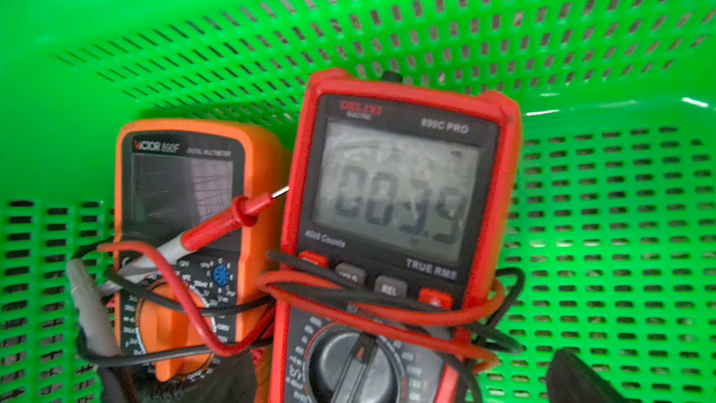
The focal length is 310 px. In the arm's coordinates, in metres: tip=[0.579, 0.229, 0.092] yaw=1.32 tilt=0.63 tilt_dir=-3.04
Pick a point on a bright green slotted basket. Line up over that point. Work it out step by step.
Bright green slotted basket: pixel (633, 37)
Where the gripper would land: (407, 361)
Gap right in the picture ≈ 0.078 m
Gap up in the picture ≈ 0.105 m
Picture right, in the arm's axes = (cos(yaw), sin(yaw)) = (cos(1.32), sin(1.32)) = (0.248, 0.969)
Picture up, in the arm's axes = (-sin(yaw), cos(yaw)) = (-0.969, 0.248)
Move = gap right × picture right + gap up × picture up = 0.078 × (0.248, 0.969) + 0.105 × (-0.969, 0.248) = (-0.082, 0.102) m
Target = tip + move = (0.579, 0.229) + (-0.082, 0.102) = (0.497, 0.331) m
Distance to move = √((-0.082)² + 0.102²) = 0.131 m
Lined up to begin with (within 0.02 m)? 0.131 ≥ 0.02, so no
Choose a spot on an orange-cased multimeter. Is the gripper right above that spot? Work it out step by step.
Orange-cased multimeter: pixel (175, 185)
Where the gripper would land: (407, 361)
Gap right in the picture ≈ -0.112 m
Gap up in the picture ≈ 0.060 m
Picture right, in the arm's axes = (cos(yaw), sin(yaw)) = (cos(1.32), sin(1.32)) = (0.248, 0.969)
Picture up, in the arm's axes = (-sin(yaw), cos(yaw)) = (-0.969, 0.248)
Move = gap right × picture right + gap up × picture up = -0.112 × (0.248, 0.969) + 0.060 × (-0.969, 0.248) = (-0.086, -0.094) m
Target = tip + move = (0.579, 0.229) + (-0.086, -0.094) = (0.493, 0.135) m
Distance to move = √((-0.086)² + (-0.094)²) = 0.127 m
Lined up (within 0.02 m)? 0.127 ≥ 0.02, so no
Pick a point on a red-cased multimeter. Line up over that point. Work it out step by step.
Red-cased multimeter: pixel (395, 185)
Where the gripper would land: (407, 361)
Gap right in the picture ≈ -0.003 m
Gap up in the picture ≈ 0.054 m
Picture right, in the arm's axes = (cos(yaw), sin(yaw)) = (cos(1.32), sin(1.32)) = (0.248, 0.969)
Picture up, in the arm's axes = (-sin(yaw), cos(yaw)) = (-0.969, 0.248)
Move = gap right × picture right + gap up × picture up = -0.003 × (0.248, 0.969) + 0.054 × (-0.969, 0.248) = (-0.053, 0.010) m
Target = tip + move = (0.579, 0.229) + (-0.053, 0.010) = (0.526, 0.239) m
Distance to move = √((-0.053)² + 0.010²) = 0.054 m
Lined up to begin with (within 0.02 m)? 0.054 ≥ 0.02, so no
